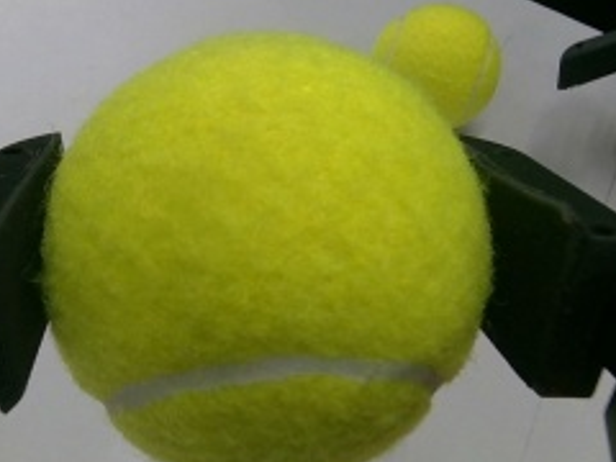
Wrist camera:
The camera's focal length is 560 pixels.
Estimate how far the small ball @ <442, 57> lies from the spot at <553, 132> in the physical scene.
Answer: It comes to 124 millimeters.
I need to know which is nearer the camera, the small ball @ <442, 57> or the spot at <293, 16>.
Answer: The closer one is the small ball @ <442, 57>.
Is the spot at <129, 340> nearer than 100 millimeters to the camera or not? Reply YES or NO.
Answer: YES.
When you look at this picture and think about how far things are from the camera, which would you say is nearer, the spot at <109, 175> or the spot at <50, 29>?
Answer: That would be the spot at <109, 175>.
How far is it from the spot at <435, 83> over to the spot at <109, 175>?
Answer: Around 253 millimeters.
